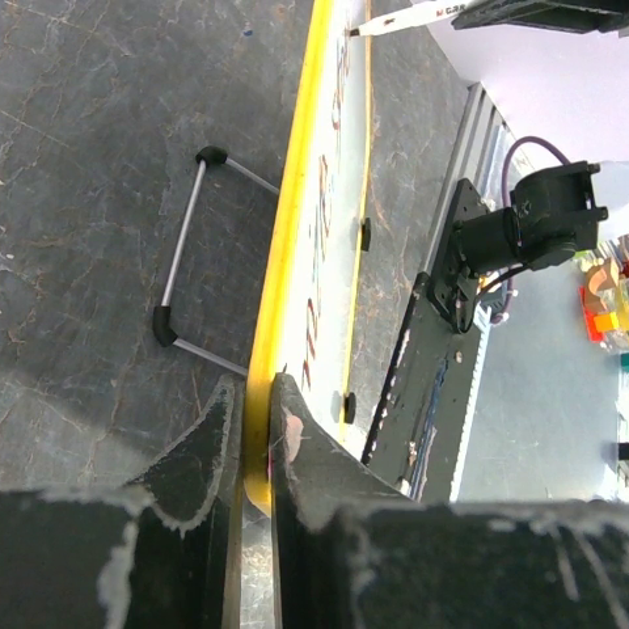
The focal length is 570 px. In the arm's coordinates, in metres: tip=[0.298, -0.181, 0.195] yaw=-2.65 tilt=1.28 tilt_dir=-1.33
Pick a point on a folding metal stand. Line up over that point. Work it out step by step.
Folding metal stand: at (211, 156)
Spot straight below the gripper: (28, 441)
Gap right in the image ≈ 0.104 m
Gap up in the image ≈ 0.206 m
Image right, in the arm's axes = (cos(yaw), sin(yaw)) = (cos(-2.65), sin(-2.65)) = (-0.882, -0.472)
Image up, in the arm's axes = (-sin(yaw), cos(yaw)) = (0.472, -0.882)
Move = gap right * image right + gap up * image up = 0.104 * (-0.882, -0.472) + 0.206 * (0.472, -0.882) = (0.006, -0.231) m
Goal = tip + move = (0.298, -0.181) + (0.006, -0.231) = (0.304, -0.412) m
Length of the move = sqrt(0.006^2 + (-0.231)^2) = 0.231 m
Lined up before moving (within 0.02 m)? 0.231 >= 0.02, so no
